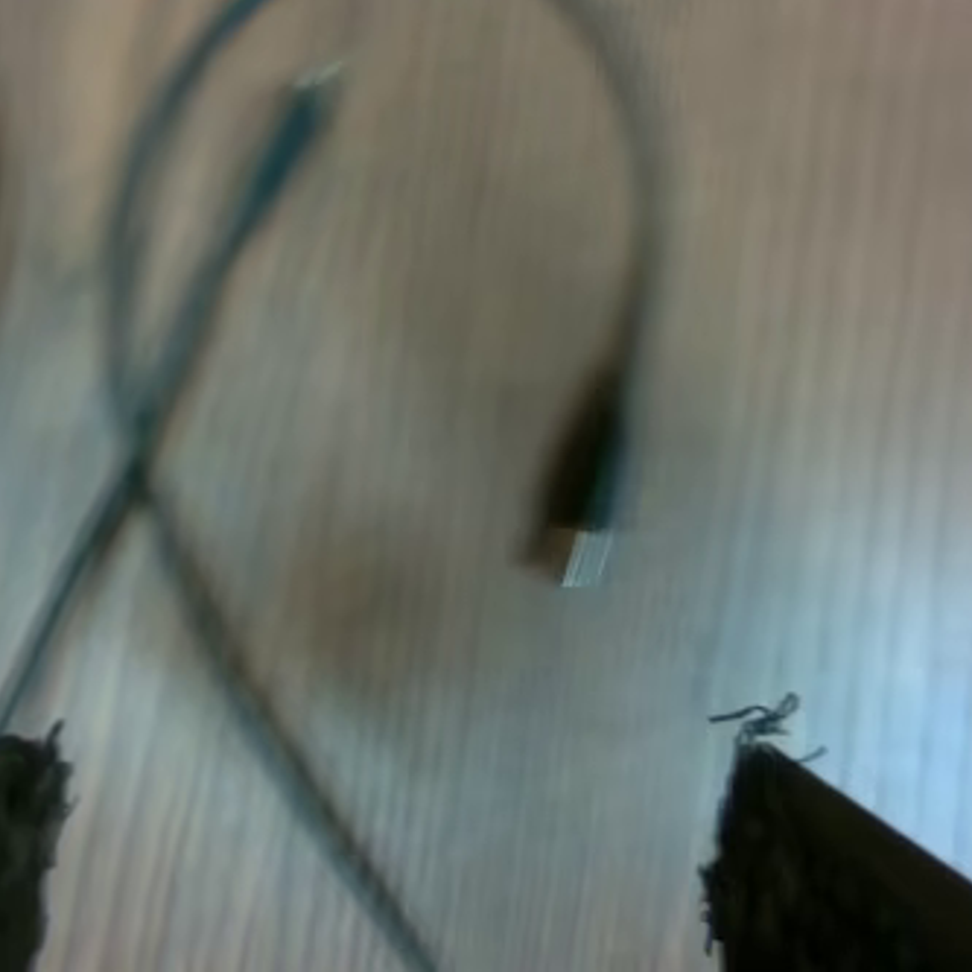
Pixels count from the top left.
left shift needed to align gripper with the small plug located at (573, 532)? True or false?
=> false
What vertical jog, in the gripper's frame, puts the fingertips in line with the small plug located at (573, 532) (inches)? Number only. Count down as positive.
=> 1.5
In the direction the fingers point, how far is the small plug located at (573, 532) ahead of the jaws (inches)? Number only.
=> 4.7
